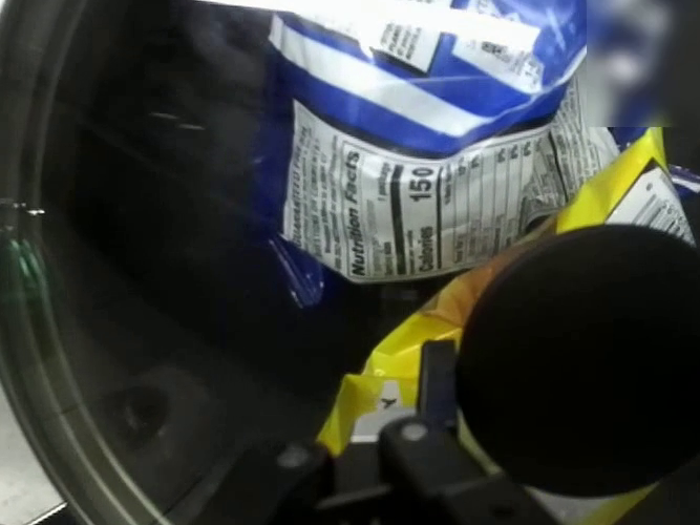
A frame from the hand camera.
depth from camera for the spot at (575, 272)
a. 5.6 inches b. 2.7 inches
a
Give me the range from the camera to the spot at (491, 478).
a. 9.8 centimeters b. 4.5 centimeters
a
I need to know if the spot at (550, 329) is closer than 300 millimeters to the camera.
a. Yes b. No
a
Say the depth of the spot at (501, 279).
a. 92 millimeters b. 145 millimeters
b
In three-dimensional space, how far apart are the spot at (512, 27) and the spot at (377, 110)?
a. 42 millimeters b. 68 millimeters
a
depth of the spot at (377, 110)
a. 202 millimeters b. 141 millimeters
a
